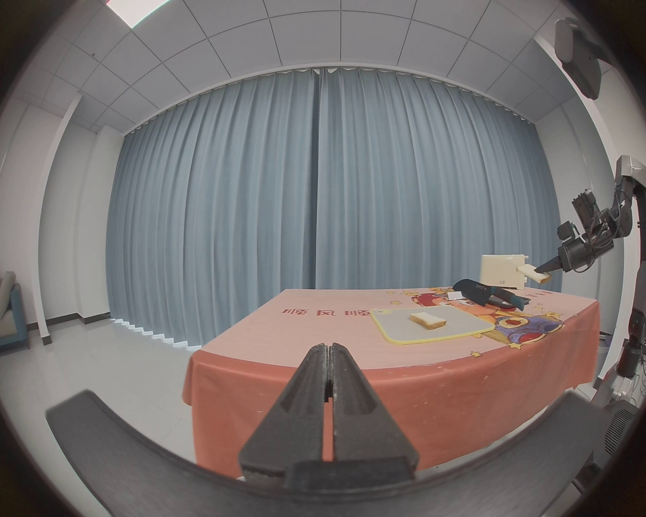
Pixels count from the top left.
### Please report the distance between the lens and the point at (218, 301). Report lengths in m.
Measured from the camera, the point at (218, 301) is 1.31 m away.

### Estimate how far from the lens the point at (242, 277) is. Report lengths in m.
Measured from the camera, the point at (242, 277) is 1.32 m away.

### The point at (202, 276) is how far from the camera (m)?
The depth of the point at (202, 276) is 1.32 m.

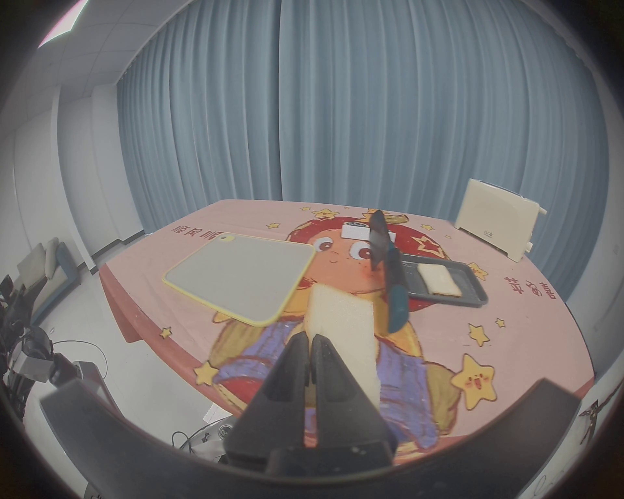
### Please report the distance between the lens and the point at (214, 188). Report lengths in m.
Measured from the camera, the point at (214, 188) is 1.34 m away.

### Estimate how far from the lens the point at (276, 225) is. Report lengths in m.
Measured from the camera, the point at (276, 225) is 0.44 m away.

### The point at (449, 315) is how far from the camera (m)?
The depth of the point at (449, 315) is 0.18 m.

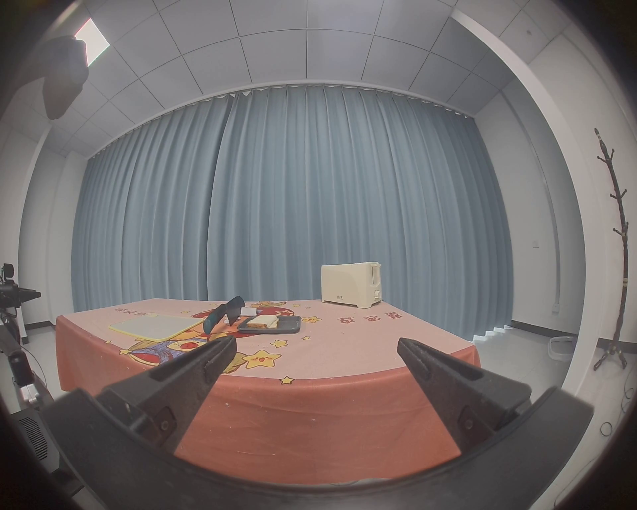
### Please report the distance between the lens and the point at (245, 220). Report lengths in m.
Measured from the camera, the point at (245, 220) is 1.31 m away.

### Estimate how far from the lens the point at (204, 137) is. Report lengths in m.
Measured from the camera, the point at (204, 137) is 1.32 m away.

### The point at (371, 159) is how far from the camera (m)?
The depth of the point at (371, 159) is 1.35 m.

